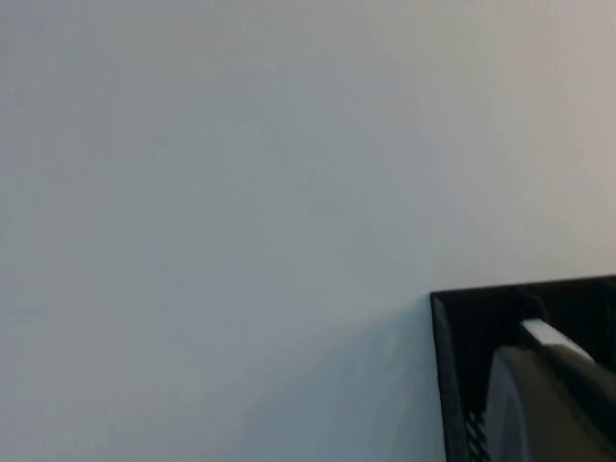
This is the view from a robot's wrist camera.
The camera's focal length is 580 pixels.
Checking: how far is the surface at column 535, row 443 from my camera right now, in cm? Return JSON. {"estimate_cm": 7.7}
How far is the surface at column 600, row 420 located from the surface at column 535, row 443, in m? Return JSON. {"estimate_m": 0.014}
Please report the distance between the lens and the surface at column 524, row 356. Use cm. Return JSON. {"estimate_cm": 10.3}
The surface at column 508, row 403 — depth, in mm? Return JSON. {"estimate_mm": 99}
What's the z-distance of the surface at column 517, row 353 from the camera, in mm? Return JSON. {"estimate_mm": 104}
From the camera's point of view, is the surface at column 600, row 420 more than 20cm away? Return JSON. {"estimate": false}
